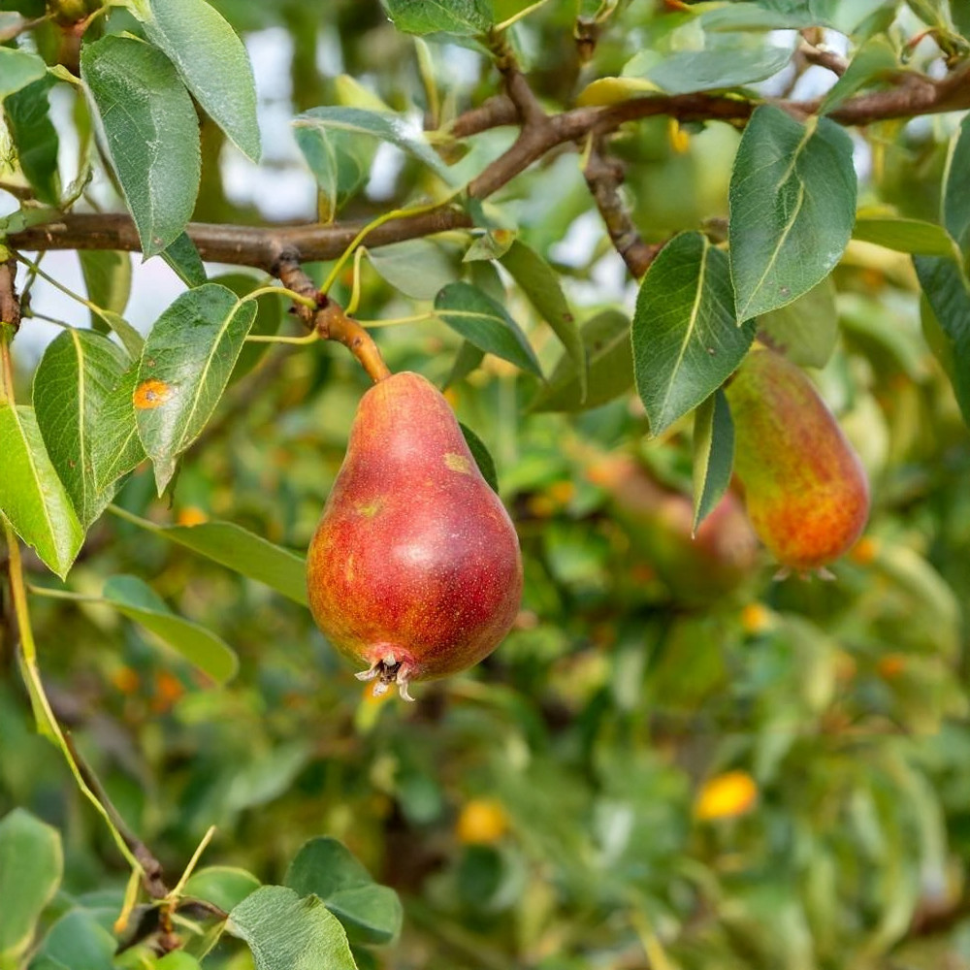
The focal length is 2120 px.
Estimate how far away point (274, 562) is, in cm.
70.4
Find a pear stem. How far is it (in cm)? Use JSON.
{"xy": [330, 317], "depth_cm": 65.1}
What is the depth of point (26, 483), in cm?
61.8
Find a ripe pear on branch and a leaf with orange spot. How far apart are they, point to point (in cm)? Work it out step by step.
Ripe pear on branch: at (412, 544), depth ≈ 59.6 cm
Leaf with orange spot: at (186, 371), depth ≈ 59.6 cm
Gap in the image plane ≈ 8.0 cm
Depth gap = 59.6 - 59.6 = 0.0 cm
Straight-line distance = sqrt(gap in the image plane^2 + depth gap^2) = sqrt(8.0^2 + 0.0^2) = 8.0 cm
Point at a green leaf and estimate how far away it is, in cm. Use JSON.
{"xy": [145, 133], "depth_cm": 60.0}
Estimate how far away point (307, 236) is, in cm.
68.7
